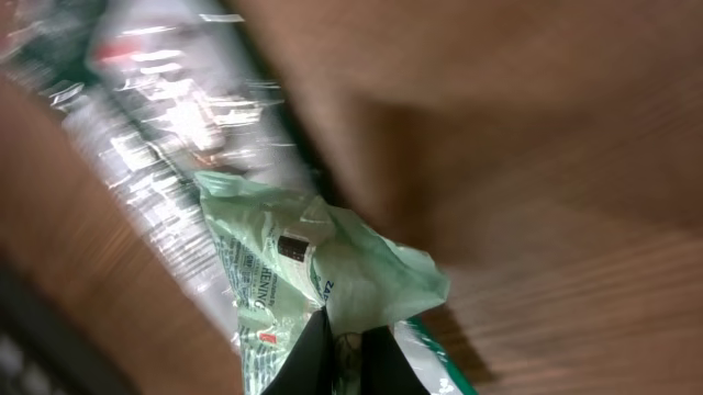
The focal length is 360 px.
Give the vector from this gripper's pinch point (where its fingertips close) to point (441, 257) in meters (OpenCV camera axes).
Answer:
(0.041, -0.008, 0.062)

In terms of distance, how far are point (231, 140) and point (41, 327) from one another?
360 mm

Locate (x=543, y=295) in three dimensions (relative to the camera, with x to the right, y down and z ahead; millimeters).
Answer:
(81, 41, 146)

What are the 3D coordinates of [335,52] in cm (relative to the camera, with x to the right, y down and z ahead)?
(-0.5, -5.4, 13.3)

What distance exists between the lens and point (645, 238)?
4.78 inches

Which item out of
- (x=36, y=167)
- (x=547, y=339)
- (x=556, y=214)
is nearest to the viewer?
(x=556, y=214)

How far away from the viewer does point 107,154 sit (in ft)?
0.678

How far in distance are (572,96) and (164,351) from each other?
354 mm

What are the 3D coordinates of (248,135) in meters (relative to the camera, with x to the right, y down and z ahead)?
(-0.045, -0.028, 0.163)

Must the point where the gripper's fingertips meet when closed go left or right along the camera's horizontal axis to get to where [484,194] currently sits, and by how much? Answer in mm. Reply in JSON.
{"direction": "right", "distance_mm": 53}

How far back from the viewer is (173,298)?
0.266 meters

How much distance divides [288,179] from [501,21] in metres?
0.104

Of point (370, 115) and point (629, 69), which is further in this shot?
point (370, 115)

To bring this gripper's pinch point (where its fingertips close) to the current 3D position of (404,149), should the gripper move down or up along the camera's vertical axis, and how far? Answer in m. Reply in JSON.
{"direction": "up", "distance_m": 0.053}

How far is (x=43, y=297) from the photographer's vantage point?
1.216 feet

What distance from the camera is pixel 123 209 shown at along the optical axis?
236mm

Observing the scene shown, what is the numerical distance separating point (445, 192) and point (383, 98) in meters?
0.044

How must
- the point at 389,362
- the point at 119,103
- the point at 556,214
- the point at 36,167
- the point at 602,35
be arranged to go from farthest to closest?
1. the point at 36,167
2. the point at 119,103
3. the point at 556,214
4. the point at 602,35
5. the point at 389,362

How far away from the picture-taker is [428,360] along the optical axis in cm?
17.3

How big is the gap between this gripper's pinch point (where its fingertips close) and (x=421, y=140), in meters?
0.075

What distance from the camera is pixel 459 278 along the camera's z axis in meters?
0.158

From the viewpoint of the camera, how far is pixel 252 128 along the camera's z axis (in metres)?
0.162

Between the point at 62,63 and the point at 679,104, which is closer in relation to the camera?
the point at 679,104

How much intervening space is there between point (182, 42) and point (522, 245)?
165mm

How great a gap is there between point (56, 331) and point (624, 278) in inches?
19.07

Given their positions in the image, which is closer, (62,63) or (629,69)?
(629,69)

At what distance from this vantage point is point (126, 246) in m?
0.256
